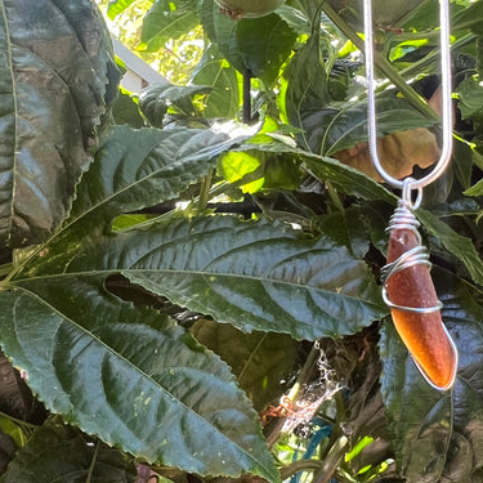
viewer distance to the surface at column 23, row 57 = 31.8 centimeters
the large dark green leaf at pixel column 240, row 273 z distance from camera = 33.7 centimeters
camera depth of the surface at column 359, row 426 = 39.9 centimeters
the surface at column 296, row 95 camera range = 40.0 centimeters
